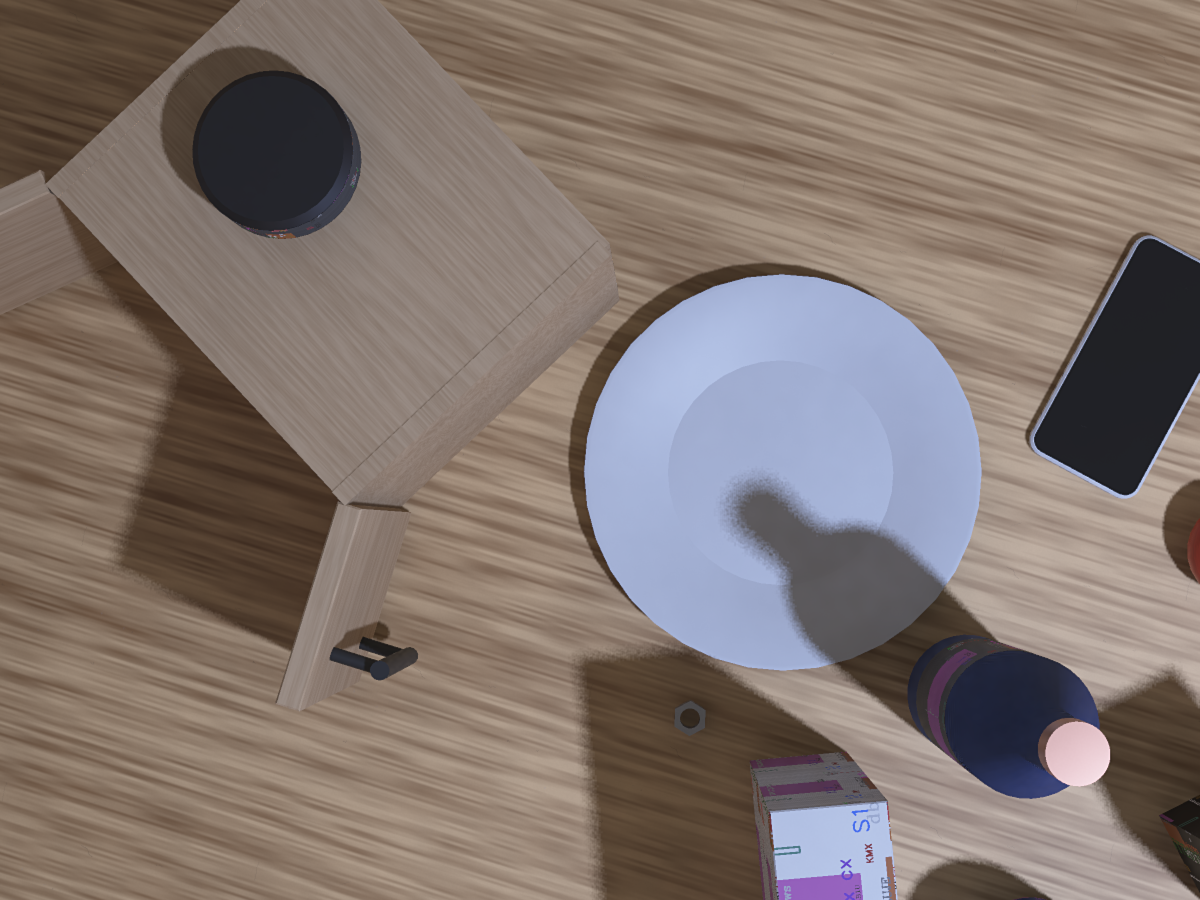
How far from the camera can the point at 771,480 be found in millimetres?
1138

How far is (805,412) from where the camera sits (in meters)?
1.139

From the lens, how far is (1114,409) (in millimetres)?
1128

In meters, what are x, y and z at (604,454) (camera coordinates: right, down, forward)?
(0.003, 0.003, 1.129)

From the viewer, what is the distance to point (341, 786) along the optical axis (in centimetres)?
114.3

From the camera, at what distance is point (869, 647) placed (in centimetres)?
111.4

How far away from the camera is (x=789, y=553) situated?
1.135 m

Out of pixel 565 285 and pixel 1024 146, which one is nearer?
pixel 565 285

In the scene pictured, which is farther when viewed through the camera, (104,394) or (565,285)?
(104,394)

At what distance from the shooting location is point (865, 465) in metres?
1.136

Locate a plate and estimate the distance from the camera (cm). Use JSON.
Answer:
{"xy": [782, 472], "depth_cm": 113.8}

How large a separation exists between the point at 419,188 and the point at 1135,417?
0.482 metres

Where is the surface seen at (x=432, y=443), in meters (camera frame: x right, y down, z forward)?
(-0.096, -0.004, 1.022)

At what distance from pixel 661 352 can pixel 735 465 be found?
8.7 cm

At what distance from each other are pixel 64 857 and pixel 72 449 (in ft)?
0.863

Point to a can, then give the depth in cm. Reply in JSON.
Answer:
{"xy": [276, 154], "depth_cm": 93.2}

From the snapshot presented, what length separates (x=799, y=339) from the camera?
113.7 centimetres

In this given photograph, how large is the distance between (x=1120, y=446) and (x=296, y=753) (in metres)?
0.561
